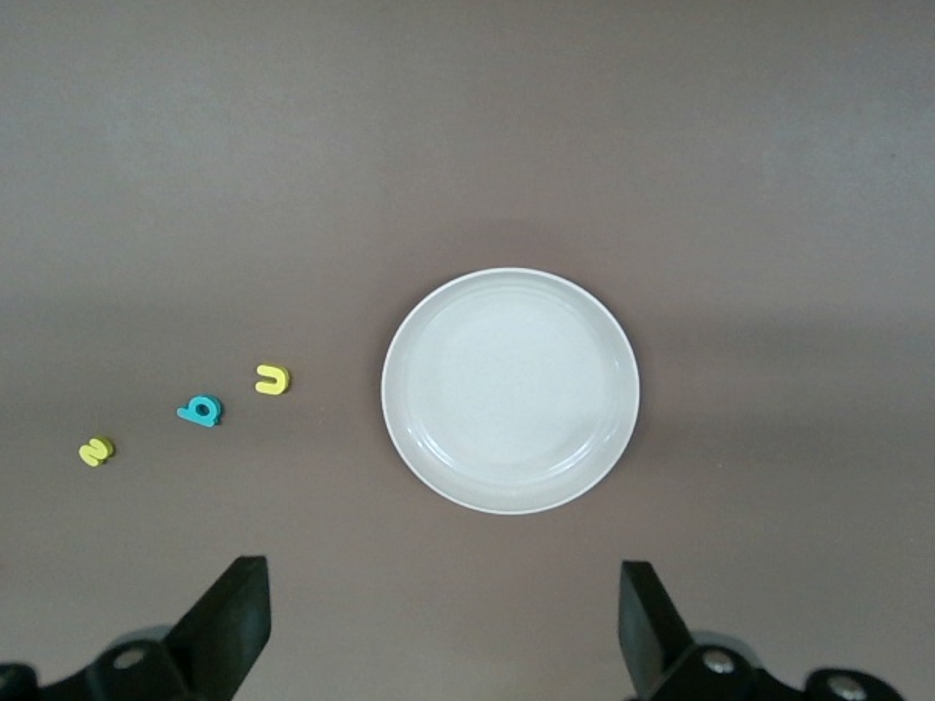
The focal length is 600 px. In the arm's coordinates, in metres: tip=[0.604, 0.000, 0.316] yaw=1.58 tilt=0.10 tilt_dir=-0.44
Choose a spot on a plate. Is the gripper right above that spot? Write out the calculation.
Plate: pixel (510, 373)
Where the gripper would land: (489, 349)
Gap right in the picture ~ 0.017 m
Gap up in the picture ~ -0.020 m
Picture right, in the arm's axes = (cos(yaw), sin(yaw)) = (cos(1.58), sin(1.58)) = (-0.009, 1.000)
Picture up, in the arm's axes = (-sin(yaw), cos(yaw)) = (-1.000, -0.009)
Move = gap right * picture right + gap up * picture up = 0.017 * (-0.009, 1.000) + (-0.020) * (-1.000, -0.009) = (0.020, 0.017) m
New position = tip + move = (0.604, 0.000) + (0.020, 0.017) = (0.624, 0.017) m
Length of the move = sqrt(0.020**2 + 0.017**2) = 0.026 m
Lined up (within 0.02 m)? 0.026 >= 0.02, so no
